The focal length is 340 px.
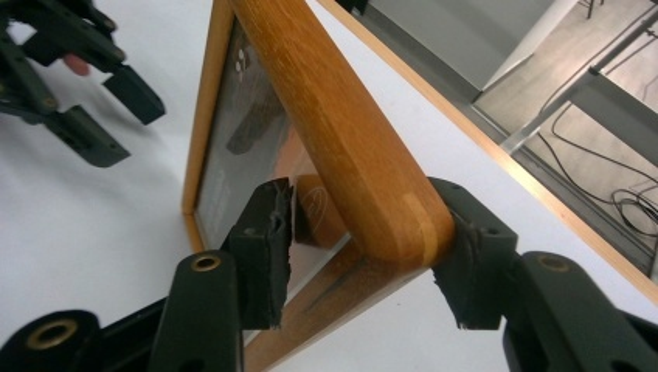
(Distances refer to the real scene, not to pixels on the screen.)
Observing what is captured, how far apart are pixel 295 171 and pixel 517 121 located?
6.096 ft

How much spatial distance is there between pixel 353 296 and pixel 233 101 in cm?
10.6

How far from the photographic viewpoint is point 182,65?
1.021 ft

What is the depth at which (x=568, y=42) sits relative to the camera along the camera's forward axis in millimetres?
2507

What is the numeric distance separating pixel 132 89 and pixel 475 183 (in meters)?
0.31

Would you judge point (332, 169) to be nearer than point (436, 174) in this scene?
Yes

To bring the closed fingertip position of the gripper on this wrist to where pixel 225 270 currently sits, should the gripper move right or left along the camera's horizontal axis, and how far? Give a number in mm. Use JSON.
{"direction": "left", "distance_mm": 29}

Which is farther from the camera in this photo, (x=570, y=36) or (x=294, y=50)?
(x=570, y=36)

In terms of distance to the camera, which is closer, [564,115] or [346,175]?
[346,175]

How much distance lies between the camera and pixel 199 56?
32.4 cm

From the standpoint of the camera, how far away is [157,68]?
11.79 inches

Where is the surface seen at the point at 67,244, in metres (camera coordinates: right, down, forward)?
(-0.158, 0.036, 0.203)

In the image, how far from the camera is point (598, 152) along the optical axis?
5.731 feet

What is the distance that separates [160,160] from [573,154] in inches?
76.79

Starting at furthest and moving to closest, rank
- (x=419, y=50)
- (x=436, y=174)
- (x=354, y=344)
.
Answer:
(x=419, y=50) > (x=436, y=174) > (x=354, y=344)

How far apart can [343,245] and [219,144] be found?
11.9cm

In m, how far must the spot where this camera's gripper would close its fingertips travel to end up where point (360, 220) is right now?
0.04

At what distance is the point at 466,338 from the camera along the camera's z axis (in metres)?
0.24

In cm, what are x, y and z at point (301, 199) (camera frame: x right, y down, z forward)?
(-0.8, 0.4, 9.8)

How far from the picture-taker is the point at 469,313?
7.4cm

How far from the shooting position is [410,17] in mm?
1652

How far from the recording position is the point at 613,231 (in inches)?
56.59

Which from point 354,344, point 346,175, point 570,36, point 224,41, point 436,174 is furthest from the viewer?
point 570,36

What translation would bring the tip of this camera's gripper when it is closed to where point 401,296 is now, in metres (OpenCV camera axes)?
(0.045, 0.075, 0.136)

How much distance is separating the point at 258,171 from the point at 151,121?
0.15m

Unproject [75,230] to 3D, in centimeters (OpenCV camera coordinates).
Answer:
(-15.8, 2.8, 20.8)

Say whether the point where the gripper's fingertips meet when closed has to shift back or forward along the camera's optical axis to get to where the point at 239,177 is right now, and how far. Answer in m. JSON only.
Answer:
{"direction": "forward", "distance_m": 0.051}
